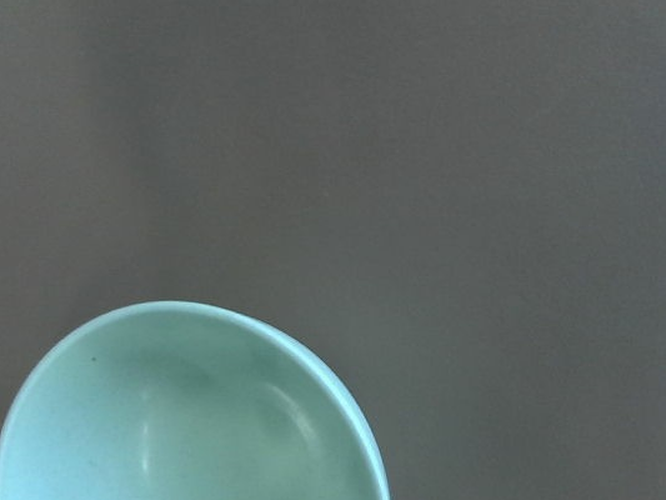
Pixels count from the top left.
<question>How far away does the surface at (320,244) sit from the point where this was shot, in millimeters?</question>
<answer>The surface at (320,244) sits about 216mm away.</answer>
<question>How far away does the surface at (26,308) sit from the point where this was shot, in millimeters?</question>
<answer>The surface at (26,308) sits about 252mm away.</answer>
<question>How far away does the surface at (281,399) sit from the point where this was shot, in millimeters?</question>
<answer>The surface at (281,399) sits about 206mm away.</answer>
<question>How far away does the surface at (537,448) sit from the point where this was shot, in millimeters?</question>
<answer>The surface at (537,448) sits about 196mm away.</answer>
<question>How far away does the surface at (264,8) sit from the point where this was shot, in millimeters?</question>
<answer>The surface at (264,8) sits about 220mm away.</answer>
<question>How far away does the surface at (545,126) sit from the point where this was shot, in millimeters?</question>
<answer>The surface at (545,126) sits about 195mm away.</answer>
